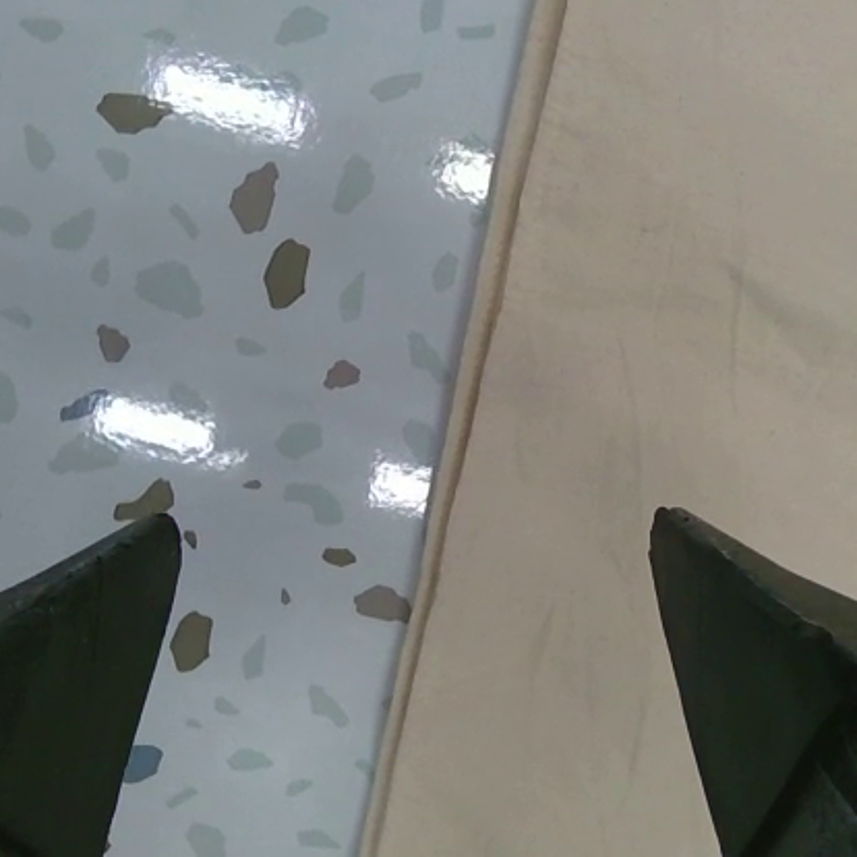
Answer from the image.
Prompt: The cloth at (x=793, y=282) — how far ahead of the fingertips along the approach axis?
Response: ~0.114 m.

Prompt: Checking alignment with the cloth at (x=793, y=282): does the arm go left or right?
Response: Right.

